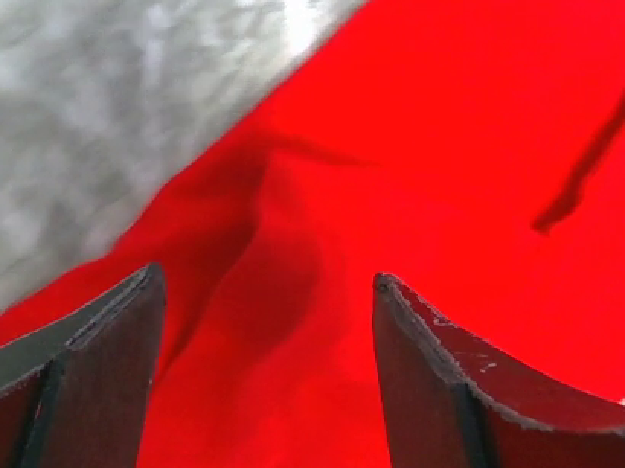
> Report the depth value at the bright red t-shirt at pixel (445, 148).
That's 239 millimeters.
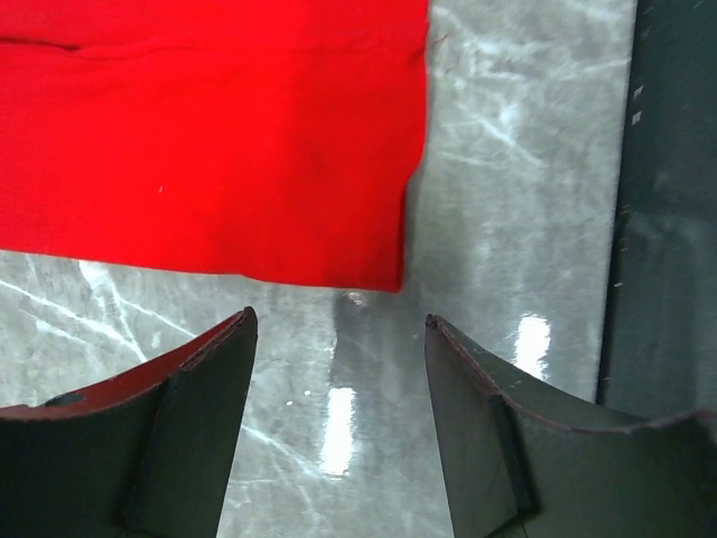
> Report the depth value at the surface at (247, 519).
That's 219 millimeters.
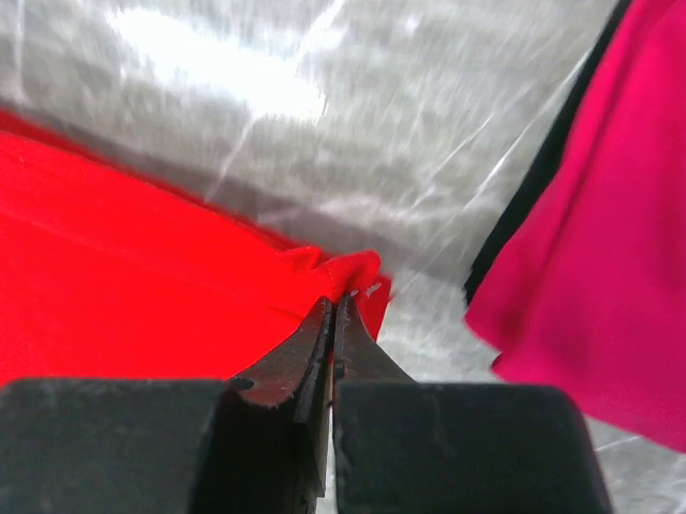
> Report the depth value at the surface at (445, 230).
That's 230 millimeters.
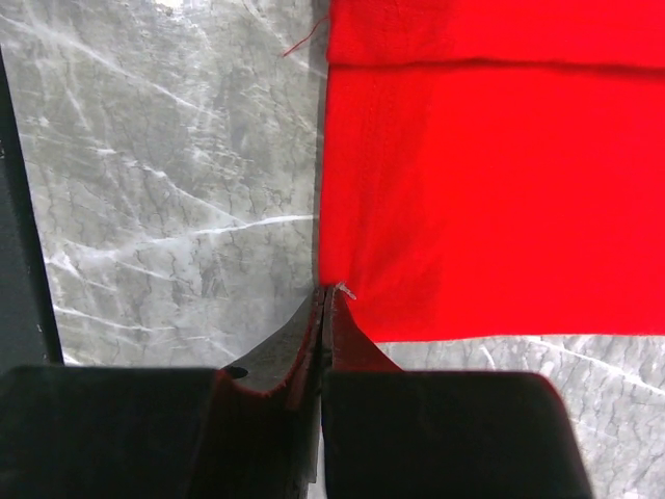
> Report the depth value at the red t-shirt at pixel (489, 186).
That's 144 millimeters.
